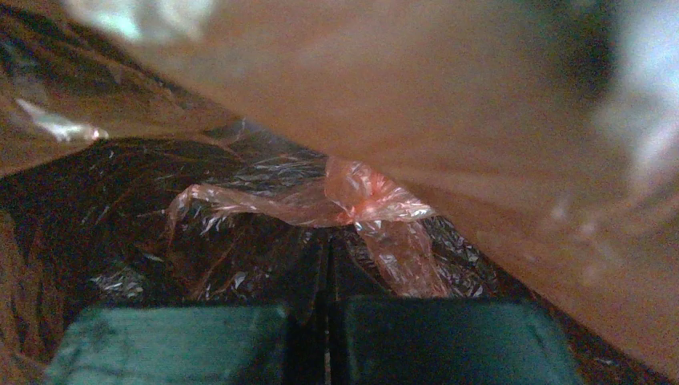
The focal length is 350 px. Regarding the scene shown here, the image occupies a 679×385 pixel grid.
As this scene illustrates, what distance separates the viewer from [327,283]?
90 mm

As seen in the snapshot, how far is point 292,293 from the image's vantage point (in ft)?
0.26

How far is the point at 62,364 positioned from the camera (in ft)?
0.10

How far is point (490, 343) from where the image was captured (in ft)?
0.10

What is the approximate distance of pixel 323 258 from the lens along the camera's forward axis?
10.9cm

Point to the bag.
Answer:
[352,196]

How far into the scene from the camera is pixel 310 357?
5.2 cm

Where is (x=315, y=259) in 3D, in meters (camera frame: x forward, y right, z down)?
(0.108, -0.006, 0.019)

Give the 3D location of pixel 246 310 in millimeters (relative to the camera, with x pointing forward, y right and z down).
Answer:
(33, -9, 11)

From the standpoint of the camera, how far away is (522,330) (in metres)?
0.03

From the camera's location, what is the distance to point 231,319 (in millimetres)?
33
